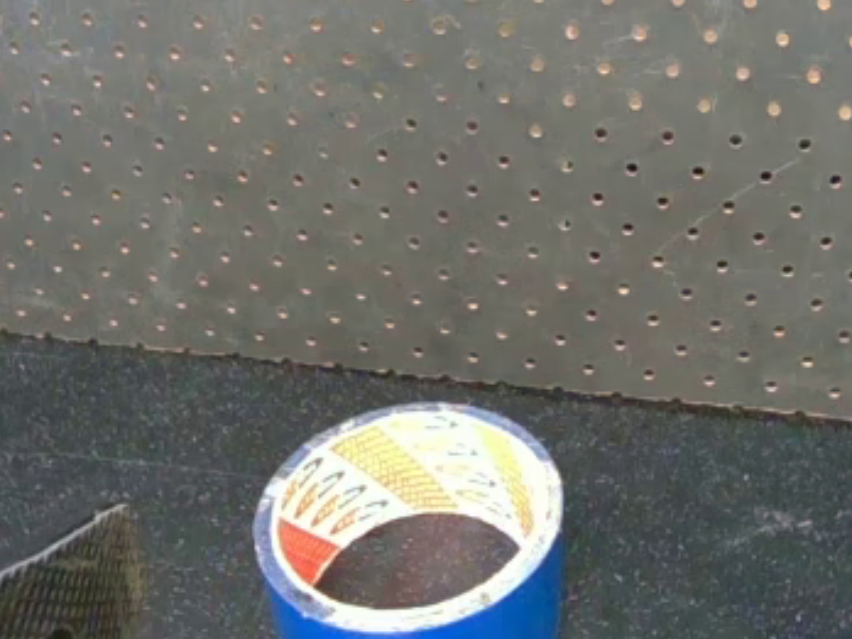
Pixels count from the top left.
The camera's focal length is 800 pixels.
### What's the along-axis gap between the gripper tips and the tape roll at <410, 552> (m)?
It's 0.129 metres.

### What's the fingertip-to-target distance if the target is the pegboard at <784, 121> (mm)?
It measures 235 millimetres.

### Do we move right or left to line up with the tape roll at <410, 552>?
It's left for the tape roll at <410, 552>.

